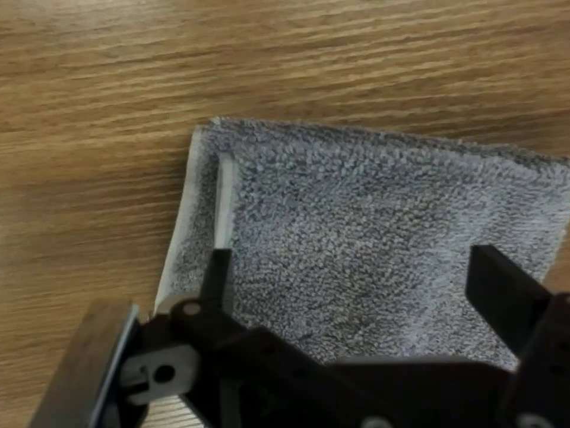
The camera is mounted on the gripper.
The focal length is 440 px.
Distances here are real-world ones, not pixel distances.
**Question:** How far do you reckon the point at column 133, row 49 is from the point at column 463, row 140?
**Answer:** I'd say 14.8 centimeters.

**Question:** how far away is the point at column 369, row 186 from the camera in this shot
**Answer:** Close to 16.7 centimeters.

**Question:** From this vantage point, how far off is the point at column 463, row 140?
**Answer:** Somewhere near 20.0 centimeters.

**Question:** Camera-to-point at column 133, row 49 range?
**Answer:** Approximately 17.5 centimeters.

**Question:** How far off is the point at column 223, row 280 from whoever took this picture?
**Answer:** It's roughly 13.1 centimeters from the lens.

